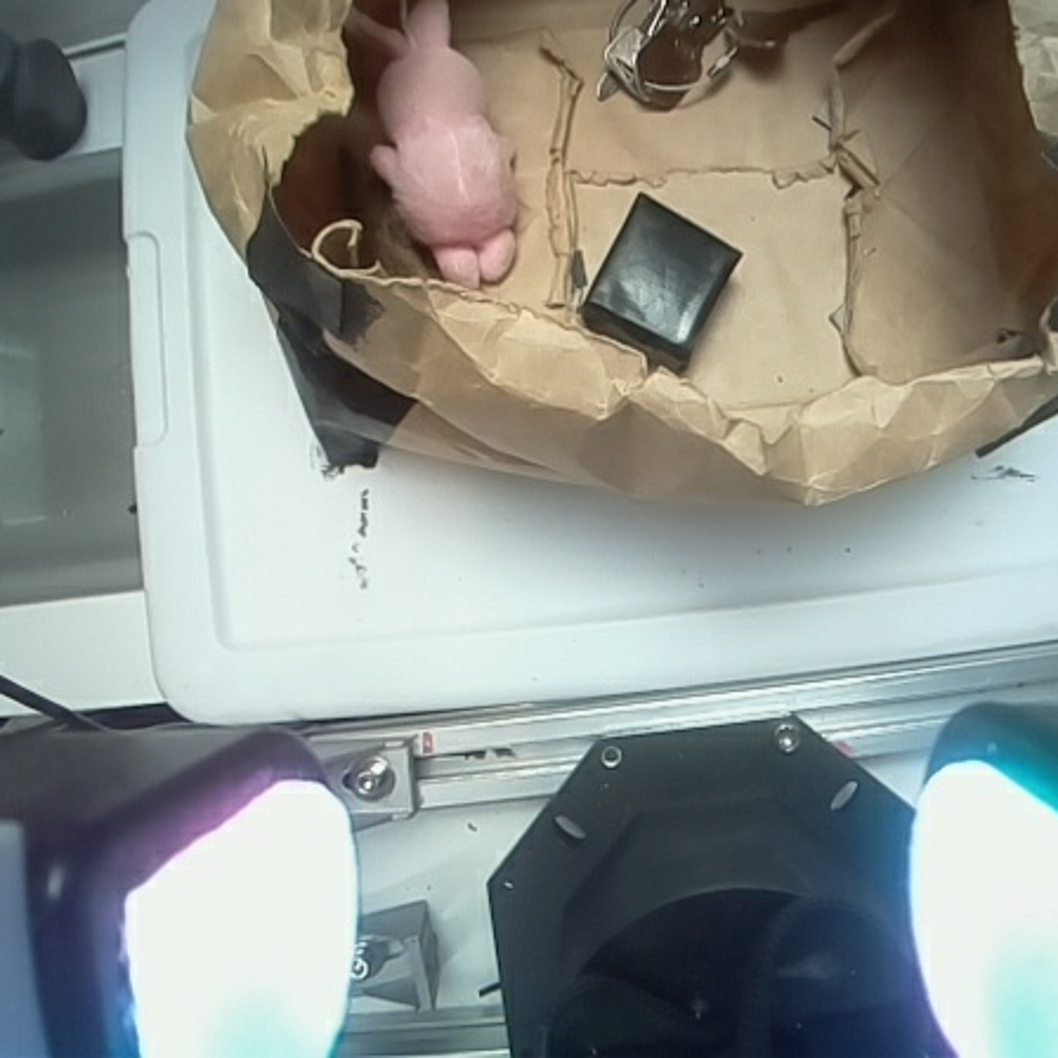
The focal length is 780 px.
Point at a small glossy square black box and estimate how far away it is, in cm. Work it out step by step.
Position in the image: (660, 279)
Opposite edges: (607, 256), (712, 311)
Apparent span = √((712 − 607)² + (311 − 256)²) = 119 px
Actual span ≈ 4.1 cm
Depth = focal length × actual span ÷ apparent span = 780 × 4.1 ÷ 119 = 26.9 cm
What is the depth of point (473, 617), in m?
0.289
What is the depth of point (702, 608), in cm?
28.6
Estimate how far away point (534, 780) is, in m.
0.284
